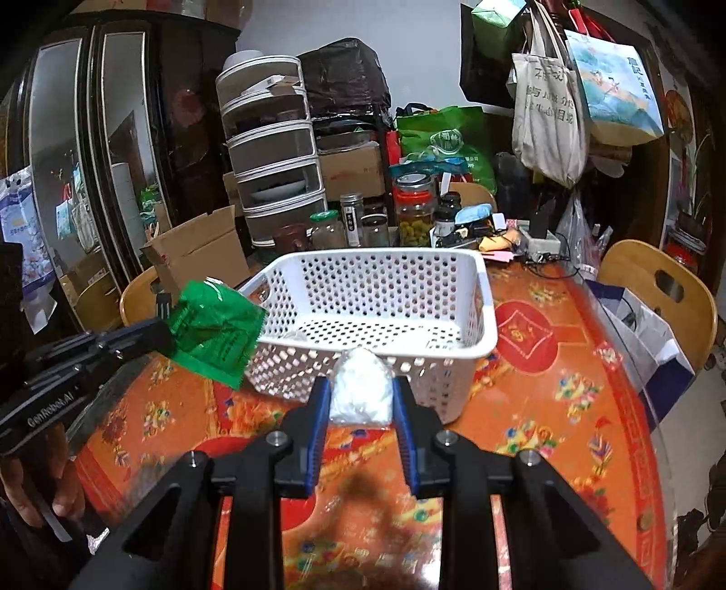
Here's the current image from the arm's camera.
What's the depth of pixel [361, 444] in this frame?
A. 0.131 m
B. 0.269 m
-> B. 0.269 m
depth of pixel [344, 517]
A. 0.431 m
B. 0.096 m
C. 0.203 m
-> C. 0.203 m
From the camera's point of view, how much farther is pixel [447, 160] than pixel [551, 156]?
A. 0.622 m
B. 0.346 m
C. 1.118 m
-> B. 0.346 m
